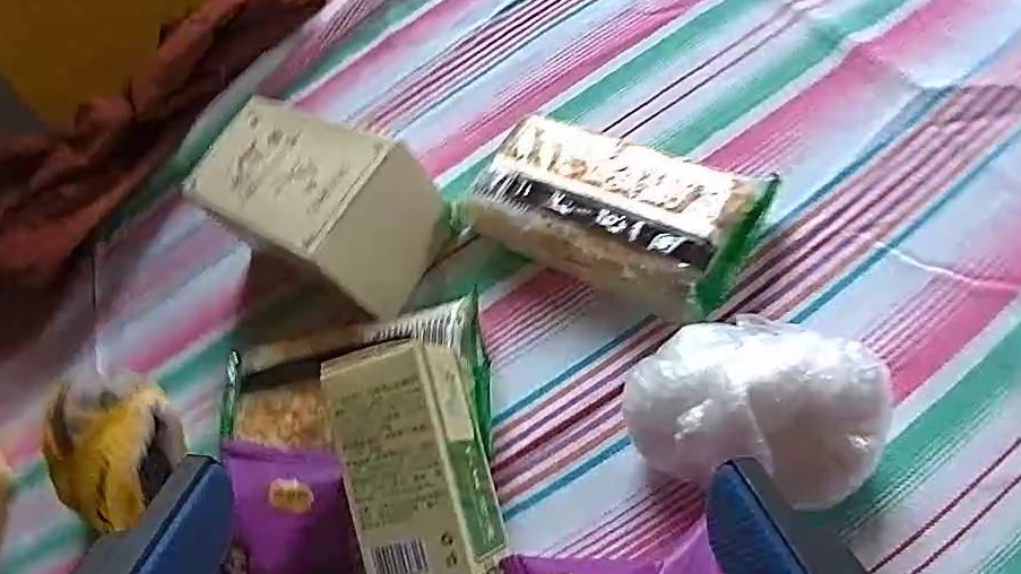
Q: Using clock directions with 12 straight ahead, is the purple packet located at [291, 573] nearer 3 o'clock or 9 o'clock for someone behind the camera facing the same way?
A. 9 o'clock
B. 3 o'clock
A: A.
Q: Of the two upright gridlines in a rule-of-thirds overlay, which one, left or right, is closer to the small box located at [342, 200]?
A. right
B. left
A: B.
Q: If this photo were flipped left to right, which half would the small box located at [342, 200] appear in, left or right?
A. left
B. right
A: B.
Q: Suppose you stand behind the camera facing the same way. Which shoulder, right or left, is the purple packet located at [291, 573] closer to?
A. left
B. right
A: A.
